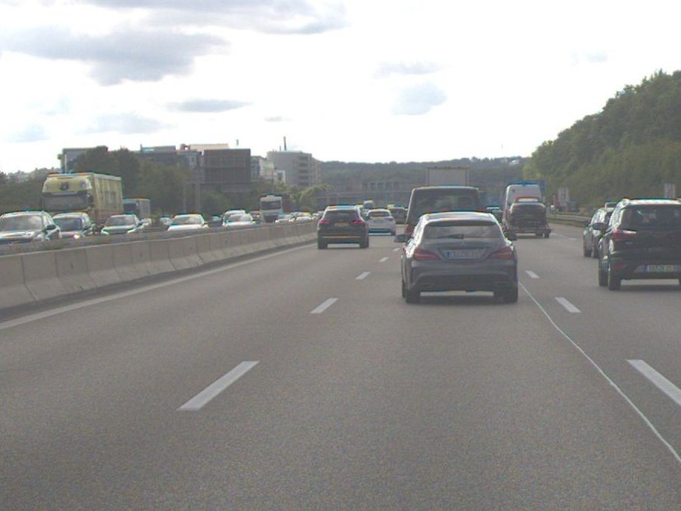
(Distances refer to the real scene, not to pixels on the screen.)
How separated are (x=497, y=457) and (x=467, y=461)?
328 millimetres

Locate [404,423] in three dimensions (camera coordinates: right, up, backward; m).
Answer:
(0.42, -1.10, -17.18)

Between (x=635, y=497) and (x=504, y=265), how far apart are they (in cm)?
2591

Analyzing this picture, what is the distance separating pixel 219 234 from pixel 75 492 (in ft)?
178

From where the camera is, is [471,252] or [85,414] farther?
[471,252]

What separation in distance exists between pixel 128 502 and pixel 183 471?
1.39 meters

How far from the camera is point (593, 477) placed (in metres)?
13.9

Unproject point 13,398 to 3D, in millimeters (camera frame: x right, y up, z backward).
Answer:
(-2513, -1088, -20229)

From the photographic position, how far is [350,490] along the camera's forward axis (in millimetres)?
13511

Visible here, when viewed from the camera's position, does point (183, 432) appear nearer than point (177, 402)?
Yes

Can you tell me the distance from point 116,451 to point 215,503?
2.78 m

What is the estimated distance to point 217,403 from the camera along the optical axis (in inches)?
762

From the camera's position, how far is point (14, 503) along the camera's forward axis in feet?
43.3

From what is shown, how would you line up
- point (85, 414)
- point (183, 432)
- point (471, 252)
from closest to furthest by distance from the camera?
point (183, 432), point (85, 414), point (471, 252)

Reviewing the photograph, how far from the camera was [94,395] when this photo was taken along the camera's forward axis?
20544 millimetres

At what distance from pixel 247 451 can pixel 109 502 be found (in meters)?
2.65

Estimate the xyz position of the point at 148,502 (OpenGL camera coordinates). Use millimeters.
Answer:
(-953, -1220, -13054)

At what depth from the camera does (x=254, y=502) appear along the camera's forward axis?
13.1 m

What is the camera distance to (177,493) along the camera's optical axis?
13.5 metres

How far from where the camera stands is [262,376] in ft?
72.8

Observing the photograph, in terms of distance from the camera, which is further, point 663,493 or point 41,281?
point 41,281

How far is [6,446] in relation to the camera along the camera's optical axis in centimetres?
1631

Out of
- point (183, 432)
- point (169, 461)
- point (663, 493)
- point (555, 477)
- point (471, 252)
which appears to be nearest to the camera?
point (663, 493)
